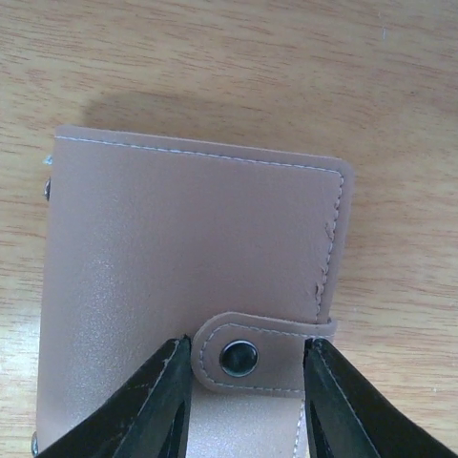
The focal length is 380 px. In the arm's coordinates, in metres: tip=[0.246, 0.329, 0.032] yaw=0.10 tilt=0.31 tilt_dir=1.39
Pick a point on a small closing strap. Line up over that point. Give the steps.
Small closing strap: at (279, 339)
Going straight down, the gripper lands at: (247, 359)
Offset right in the picture ≈ 0.008 m
Offset up in the picture ≈ 0.007 m
Picture right, in the arm's axes = (cos(yaw), sin(yaw)) = (cos(0.10), sin(0.10)) = (0.995, 0.100)
Picture up, in the arm's axes = (-sin(yaw), cos(yaw)) = (-0.100, 0.995)
Move = offset right × picture right + offset up × picture up = 0.008 × (0.995, 0.100) + 0.007 × (-0.100, 0.995) = (0.007, 0.008) m
New position = tip + move = (0.246, 0.329) + (0.007, 0.008) = (0.253, 0.337) m
Distance to move = √(0.007² + 0.008²) = 0.011 m
Lined up before the move (within 0.02 m)? 0.011 < 0.02, so yes
